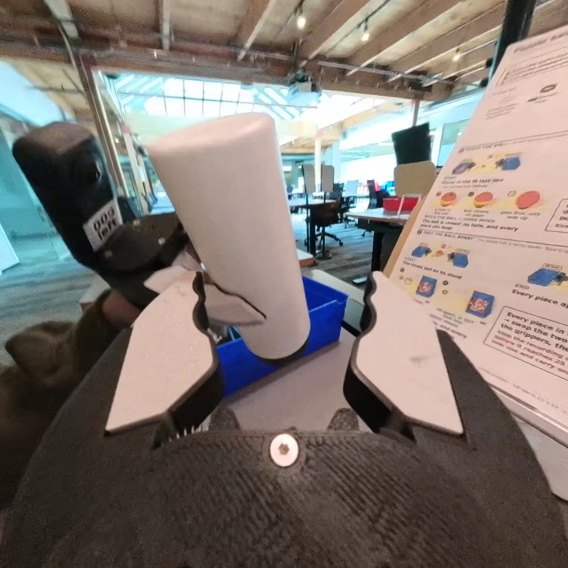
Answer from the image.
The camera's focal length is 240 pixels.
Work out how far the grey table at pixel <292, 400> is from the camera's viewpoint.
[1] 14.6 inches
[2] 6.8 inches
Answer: 1
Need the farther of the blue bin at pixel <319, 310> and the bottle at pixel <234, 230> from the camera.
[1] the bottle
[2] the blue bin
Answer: 2
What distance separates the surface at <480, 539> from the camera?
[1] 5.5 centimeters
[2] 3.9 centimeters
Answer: 2
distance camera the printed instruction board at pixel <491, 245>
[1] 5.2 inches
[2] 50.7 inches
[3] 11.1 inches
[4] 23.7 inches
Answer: 3
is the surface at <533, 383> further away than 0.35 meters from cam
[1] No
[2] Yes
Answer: 1
